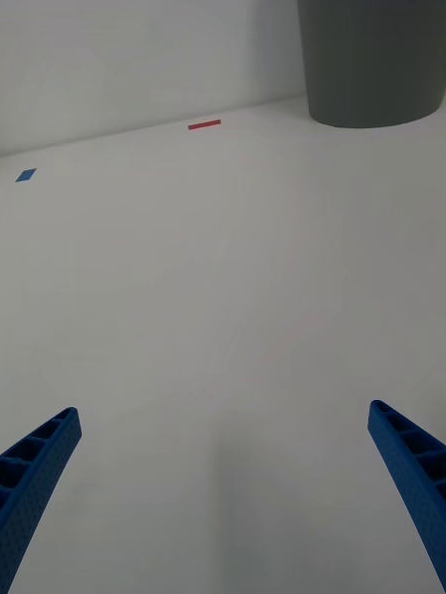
**Question:** depth of the point at <143, 561>
**Answer:** Roughly 15.0 cm.

**Question:** What's the difference between how far the point at <418, 258> is and how far the point at <408, 375> is from the camera?
**Answer:** Roughly 6.6 cm.

**Question:** The point at <340, 183> is how far from the camera?
**Answer:** Roughly 35.4 cm.

